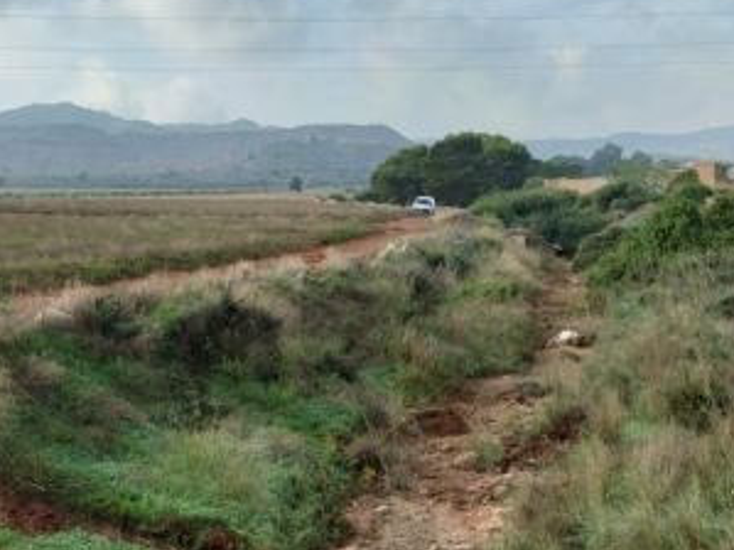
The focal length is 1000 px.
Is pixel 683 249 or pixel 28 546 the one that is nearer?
pixel 28 546

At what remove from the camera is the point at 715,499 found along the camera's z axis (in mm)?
7817

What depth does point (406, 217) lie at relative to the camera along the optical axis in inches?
2484

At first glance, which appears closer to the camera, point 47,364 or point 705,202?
point 47,364

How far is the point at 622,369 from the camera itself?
13144 millimetres

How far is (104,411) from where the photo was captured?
36.9 ft

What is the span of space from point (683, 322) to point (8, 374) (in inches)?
380

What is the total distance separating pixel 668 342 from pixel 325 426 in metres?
4.82

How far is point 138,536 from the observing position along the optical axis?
8716 mm

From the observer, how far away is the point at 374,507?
10290mm

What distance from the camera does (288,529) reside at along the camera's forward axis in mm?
9293

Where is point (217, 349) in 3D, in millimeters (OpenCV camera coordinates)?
(-2207, 1107, 14578)

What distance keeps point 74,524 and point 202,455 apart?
6.18ft

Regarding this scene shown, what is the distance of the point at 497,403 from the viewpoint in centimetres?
1450

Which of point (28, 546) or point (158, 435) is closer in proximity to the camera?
point (28, 546)

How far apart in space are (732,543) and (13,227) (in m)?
45.0

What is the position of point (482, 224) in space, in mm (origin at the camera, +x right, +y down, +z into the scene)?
(4915, -2125, 43570)

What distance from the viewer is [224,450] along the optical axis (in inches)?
411

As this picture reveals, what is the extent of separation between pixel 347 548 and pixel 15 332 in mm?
5460

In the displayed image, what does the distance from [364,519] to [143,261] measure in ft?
66.9

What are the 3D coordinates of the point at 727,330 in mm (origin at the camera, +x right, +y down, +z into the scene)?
(4933, 774, 14047)

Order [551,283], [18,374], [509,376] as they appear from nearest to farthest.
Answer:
[18,374] < [509,376] < [551,283]

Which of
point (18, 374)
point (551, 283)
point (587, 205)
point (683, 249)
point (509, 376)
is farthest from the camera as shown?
point (587, 205)
